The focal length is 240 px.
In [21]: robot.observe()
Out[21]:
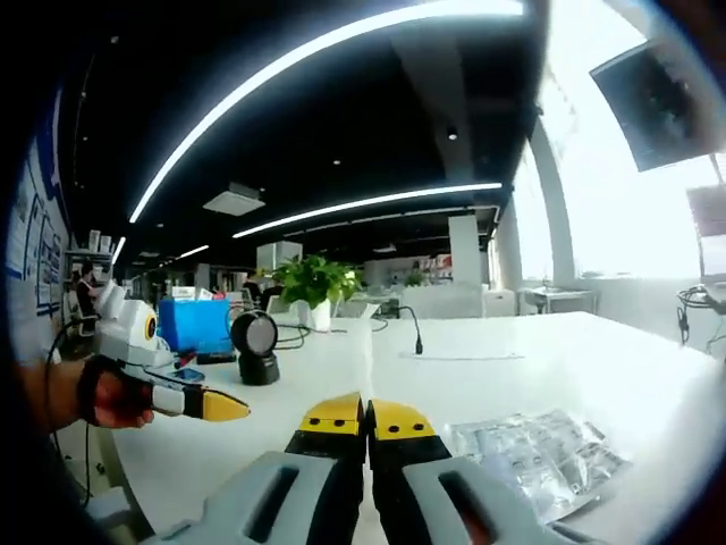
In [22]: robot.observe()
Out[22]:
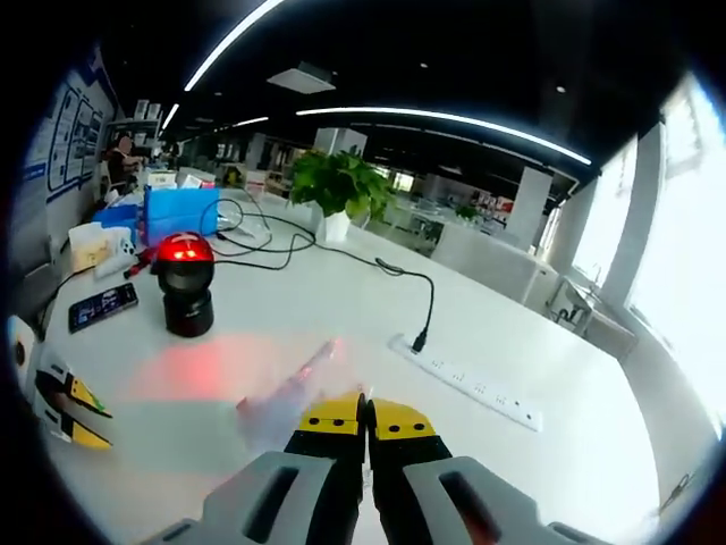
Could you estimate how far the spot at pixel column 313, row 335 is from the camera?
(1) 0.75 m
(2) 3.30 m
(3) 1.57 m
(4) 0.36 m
4

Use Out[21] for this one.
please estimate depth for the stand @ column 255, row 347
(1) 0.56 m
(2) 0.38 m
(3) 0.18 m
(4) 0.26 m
2

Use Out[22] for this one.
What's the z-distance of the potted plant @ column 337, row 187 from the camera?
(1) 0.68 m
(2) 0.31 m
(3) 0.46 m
1

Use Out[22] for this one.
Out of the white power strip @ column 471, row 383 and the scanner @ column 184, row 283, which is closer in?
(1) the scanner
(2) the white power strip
1

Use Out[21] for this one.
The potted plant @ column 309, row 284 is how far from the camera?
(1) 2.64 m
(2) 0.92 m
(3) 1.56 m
2

